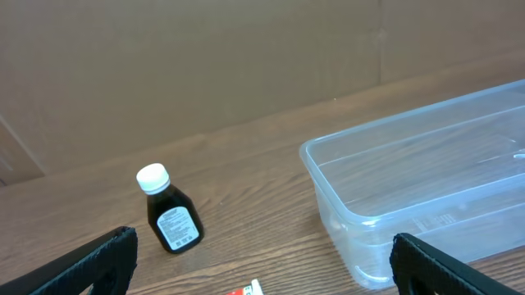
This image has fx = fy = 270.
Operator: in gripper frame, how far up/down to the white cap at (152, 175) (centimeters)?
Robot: down 7.5
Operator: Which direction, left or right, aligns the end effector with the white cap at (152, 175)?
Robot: left
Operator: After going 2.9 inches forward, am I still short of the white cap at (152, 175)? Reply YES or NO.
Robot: YES.
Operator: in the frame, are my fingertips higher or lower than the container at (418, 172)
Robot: Lower.
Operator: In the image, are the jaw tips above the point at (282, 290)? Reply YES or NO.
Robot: YES.
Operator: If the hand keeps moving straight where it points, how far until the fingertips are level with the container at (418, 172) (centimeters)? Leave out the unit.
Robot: 22.9
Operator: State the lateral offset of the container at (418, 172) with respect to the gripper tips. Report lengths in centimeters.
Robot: right 20.4
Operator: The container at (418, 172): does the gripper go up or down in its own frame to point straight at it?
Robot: down
